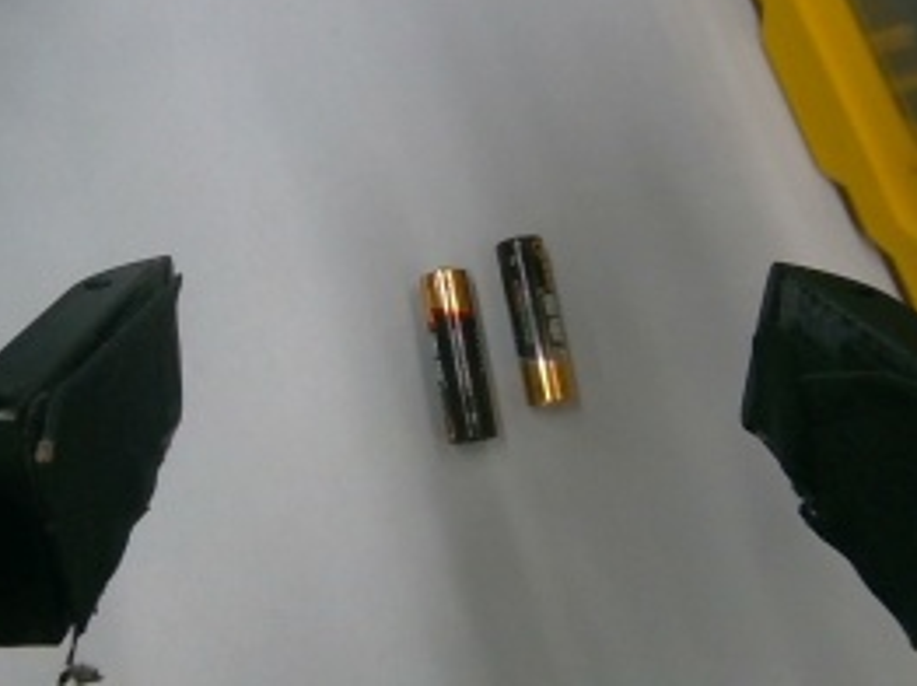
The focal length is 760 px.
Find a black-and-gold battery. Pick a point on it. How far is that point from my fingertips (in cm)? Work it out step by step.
Where the fingertips would meet: pixel (447, 309), depth ~ 11.2 cm
Black-and-gold battery: pixel (453, 320), depth ~ 22.0 cm
Ahead = object depth - fingertip depth = 22.0 - 11.2 = 10.8 cm
Right of the fingertips ~ 1.0 cm
Down from the fingertips ~ 0.9 cm
Straight-line distance = sqrt(ahead**2 + right**2 + down**2) = sqrt(10.8**2 + 1.0**2 + 0.9**2) = 10.9 cm
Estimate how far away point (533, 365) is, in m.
0.218
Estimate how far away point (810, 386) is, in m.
0.084
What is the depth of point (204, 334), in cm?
22.5
